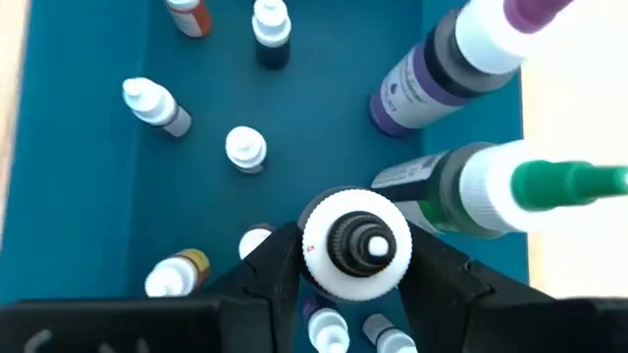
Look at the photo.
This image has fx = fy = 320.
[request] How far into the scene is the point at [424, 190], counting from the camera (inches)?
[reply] That's 4.7 in.
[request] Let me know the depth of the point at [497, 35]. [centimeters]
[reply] About 9.6 cm from the camera.
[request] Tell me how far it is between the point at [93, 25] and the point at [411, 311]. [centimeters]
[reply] ~16.2 cm
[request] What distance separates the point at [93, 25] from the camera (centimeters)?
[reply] The depth is 13.1 cm.
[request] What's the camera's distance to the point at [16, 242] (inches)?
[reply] Maybe 4.0 in.
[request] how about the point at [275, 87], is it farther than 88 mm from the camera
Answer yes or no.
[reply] Yes.
